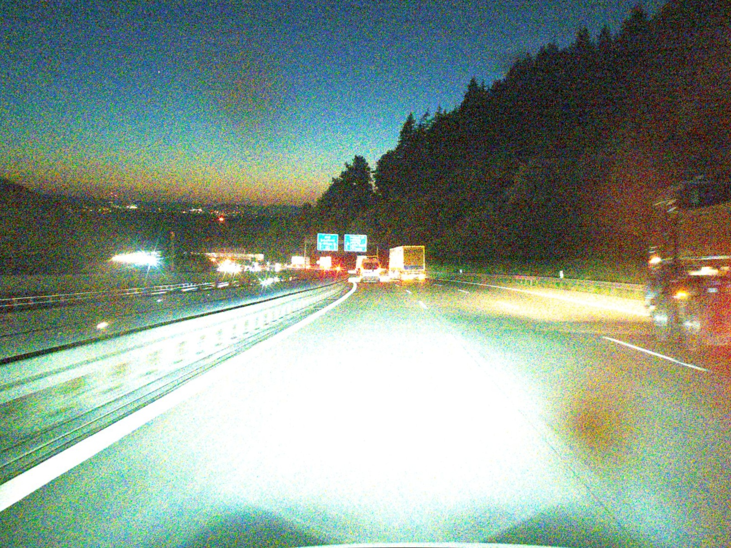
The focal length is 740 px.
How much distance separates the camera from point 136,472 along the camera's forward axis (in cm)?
568

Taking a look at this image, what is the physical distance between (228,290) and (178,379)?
361cm

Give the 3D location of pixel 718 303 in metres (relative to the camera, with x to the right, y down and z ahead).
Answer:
(6.53, 0.53, 13.37)

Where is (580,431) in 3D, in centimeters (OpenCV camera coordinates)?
(208, 146, 706)

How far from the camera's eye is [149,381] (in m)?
9.86

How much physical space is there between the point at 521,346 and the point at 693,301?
3.58m

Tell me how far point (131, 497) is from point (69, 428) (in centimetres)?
258

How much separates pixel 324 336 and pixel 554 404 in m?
9.15

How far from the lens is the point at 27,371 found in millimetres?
6512

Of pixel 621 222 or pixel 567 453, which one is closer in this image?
pixel 567 453

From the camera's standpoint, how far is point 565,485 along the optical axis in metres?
5.34

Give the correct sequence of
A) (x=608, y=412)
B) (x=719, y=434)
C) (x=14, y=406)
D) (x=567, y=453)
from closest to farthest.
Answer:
1. (x=567, y=453)
2. (x=719, y=434)
3. (x=14, y=406)
4. (x=608, y=412)

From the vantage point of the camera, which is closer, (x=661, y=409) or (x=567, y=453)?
(x=567, y=453)

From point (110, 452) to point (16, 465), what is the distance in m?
0.70

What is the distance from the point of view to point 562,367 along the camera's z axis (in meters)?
11.8

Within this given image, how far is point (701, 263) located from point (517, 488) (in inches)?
416

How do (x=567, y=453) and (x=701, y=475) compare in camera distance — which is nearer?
(x=701, y=475)

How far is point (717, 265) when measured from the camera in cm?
1351

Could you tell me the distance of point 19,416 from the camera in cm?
732

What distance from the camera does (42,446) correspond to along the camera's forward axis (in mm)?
6545

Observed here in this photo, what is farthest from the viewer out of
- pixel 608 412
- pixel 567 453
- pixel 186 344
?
pixel 186 344

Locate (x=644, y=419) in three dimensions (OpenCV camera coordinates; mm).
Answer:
(2968, 1478, 7722)

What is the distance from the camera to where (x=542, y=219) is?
7807cm
